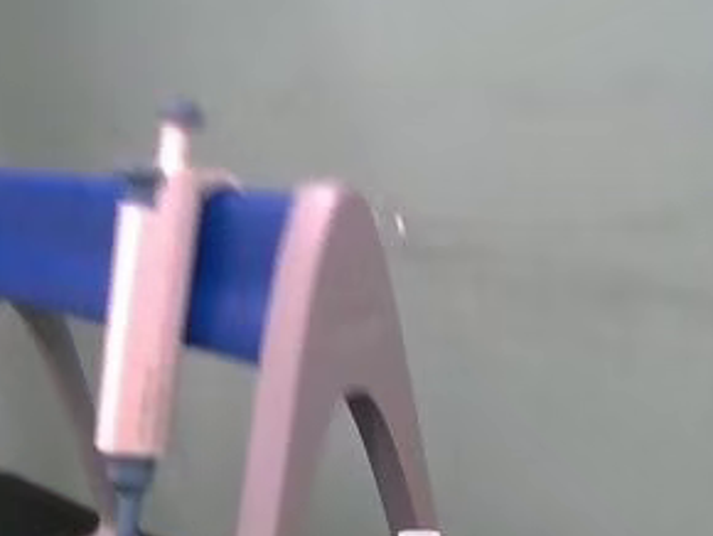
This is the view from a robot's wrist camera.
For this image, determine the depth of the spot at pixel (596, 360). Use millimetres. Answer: Maybe 721 millimetres.
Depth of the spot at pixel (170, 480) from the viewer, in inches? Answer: The camera is 43 inches from the spot at pixel (170, 480).
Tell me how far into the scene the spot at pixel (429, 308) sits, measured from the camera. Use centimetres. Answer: Looks like 82 centimetres.
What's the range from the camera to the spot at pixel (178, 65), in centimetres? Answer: I'd estimate 99 centimetres.
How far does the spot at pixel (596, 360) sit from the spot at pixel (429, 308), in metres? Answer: That's roughly 0.16 metres.
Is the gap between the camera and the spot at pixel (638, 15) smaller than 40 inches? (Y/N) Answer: Y
